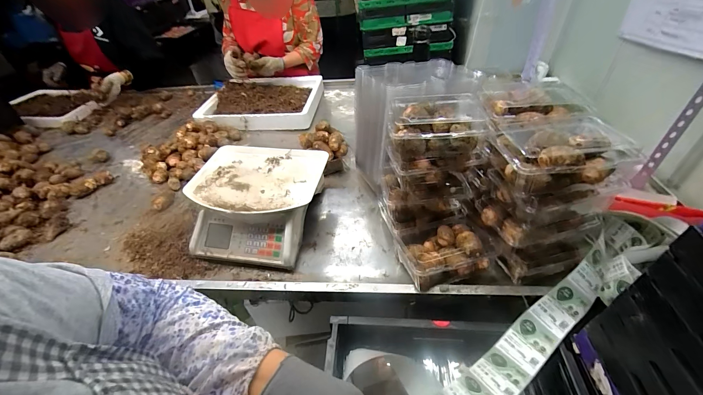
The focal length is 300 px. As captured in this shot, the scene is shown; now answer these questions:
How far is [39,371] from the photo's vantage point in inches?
7.12

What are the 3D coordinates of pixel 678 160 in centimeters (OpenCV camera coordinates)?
(77.9, -8.9, 70.6)

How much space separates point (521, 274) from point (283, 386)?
1.536 feet

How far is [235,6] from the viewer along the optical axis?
1453 millimetres

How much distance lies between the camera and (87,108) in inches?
57.05

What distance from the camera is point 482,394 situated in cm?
39.9

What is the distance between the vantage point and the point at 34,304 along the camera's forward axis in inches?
8.27

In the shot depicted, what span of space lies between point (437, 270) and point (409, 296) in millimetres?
82

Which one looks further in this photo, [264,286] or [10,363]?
[264,286]

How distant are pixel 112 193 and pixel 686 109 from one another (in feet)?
4.865

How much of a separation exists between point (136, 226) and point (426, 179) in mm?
771

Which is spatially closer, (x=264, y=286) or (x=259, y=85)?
(x=264, y=286)

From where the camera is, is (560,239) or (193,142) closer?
(560,239)

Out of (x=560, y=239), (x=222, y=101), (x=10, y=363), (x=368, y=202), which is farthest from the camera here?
(x=222, y=101)

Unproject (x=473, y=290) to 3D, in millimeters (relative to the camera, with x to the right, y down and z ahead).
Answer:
(225, 172, 546)

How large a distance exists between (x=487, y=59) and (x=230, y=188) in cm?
135.7

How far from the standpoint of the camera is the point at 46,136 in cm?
133.6

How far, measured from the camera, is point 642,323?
362mm

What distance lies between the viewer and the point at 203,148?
103.0 centimetres

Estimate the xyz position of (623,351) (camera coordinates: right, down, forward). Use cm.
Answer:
(36.1, 20.4, 39.3)

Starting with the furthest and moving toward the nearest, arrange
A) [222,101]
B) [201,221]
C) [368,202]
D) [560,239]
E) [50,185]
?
[222,101] → [50,185] → [368,202] → [201,221] → [560,239]

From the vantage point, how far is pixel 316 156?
747mm

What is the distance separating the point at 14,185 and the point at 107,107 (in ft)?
2.418
